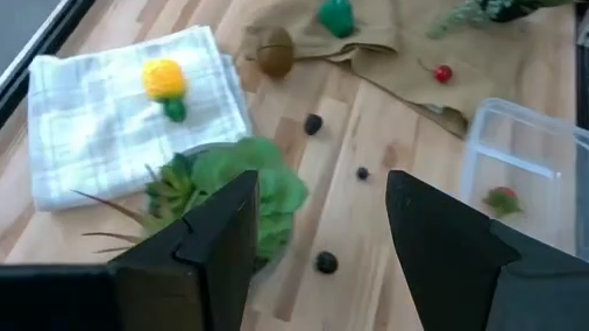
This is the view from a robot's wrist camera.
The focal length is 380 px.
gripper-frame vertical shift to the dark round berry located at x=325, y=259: Down by 22.9 cm
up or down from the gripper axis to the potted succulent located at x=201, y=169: Down
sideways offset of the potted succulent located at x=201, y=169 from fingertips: Left by 8.7 cm
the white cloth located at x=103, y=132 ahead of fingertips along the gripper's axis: 32.0 cm
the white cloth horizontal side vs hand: Left
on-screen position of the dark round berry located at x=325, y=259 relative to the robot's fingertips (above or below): Below
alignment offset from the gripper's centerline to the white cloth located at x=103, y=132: Left by 24.1 cm, down by 10.6 cm
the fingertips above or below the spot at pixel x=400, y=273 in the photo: Above
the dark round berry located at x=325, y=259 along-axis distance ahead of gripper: 24.7 cm
